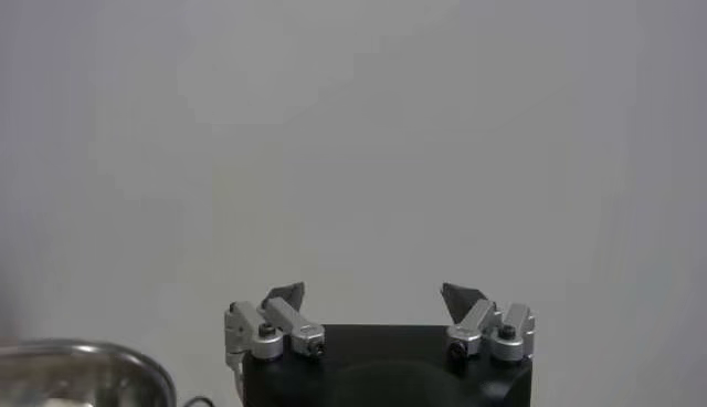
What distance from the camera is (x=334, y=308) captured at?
0.497 meters

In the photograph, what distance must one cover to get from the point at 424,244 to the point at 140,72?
569 mm

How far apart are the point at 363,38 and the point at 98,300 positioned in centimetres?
68.1

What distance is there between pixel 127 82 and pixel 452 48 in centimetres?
56.6

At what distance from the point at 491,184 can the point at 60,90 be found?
0.820 m

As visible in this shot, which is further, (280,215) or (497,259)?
(280,215)

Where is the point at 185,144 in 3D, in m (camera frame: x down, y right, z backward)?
(-0.100, -0.285, -0.594)

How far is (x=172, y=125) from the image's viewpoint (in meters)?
0.602

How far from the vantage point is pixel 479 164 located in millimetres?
415

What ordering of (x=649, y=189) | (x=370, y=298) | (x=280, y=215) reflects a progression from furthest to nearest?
(x=280, y=215) → (x=370, y=298) → (x=649, y=189)

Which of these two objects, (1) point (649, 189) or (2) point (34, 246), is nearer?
(1) point (649, 189)

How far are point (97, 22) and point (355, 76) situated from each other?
53.7cm

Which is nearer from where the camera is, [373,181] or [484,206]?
[484,206]

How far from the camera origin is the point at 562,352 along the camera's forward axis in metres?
0.391

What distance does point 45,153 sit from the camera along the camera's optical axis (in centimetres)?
73.5

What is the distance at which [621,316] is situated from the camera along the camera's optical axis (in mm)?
368

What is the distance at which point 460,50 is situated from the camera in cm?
42.3

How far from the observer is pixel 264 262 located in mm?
540

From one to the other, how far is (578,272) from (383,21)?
367mm

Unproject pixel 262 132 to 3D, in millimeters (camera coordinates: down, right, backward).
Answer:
(-107, -140, -531)

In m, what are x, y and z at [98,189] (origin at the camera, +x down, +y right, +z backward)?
(-0.029, -0.494, -0.685)

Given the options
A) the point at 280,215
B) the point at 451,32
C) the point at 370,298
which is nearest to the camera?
the point at 451,32

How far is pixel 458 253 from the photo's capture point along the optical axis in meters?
0.428
